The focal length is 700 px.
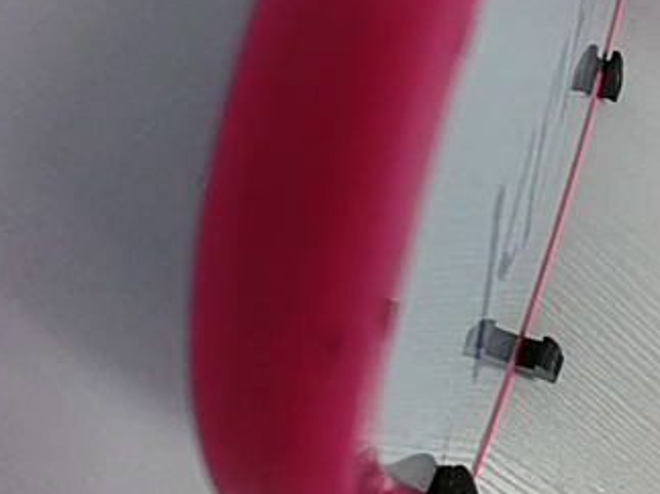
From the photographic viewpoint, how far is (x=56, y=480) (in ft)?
0.836

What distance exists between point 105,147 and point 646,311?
0.268 m

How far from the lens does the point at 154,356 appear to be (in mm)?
275

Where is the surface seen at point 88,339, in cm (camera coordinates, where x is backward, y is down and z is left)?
(-27.1, 3.9, 9.7)

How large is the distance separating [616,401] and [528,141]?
0.443ft

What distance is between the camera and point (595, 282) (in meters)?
0.320

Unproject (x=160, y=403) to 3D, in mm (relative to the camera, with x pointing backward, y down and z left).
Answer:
(-271, 63, 68)

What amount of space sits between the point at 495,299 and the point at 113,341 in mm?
166

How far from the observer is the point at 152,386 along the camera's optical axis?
0.272 meters

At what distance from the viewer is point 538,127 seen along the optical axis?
1.097 feet

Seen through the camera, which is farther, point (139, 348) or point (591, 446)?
point (591, 446)

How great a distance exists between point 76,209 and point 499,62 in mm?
217

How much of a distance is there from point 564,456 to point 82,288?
22.1cm

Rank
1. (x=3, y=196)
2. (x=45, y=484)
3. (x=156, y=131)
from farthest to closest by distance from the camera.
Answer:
(x=156, y=131) → (x=3, y=196) → (x=45, y=484)

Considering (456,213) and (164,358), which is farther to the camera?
(456,213)

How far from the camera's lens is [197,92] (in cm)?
30.5

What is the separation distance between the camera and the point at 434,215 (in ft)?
1.024

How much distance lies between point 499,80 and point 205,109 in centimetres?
14.7

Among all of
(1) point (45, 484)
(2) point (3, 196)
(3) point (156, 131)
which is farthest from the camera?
(3) point (156, 131)

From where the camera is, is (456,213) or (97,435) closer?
(97,435)

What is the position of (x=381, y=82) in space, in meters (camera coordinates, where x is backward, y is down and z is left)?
(-0.065, -0.016, -0.005)

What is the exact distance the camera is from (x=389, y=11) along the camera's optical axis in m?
0.063

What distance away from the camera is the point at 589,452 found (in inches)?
11.77
